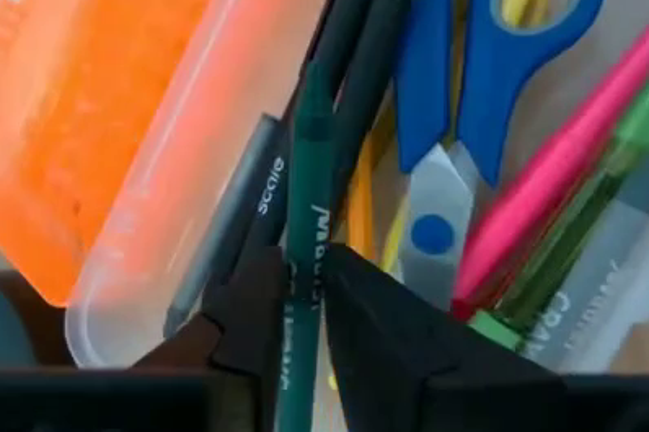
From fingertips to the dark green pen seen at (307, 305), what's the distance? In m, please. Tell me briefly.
0.011 metres away.
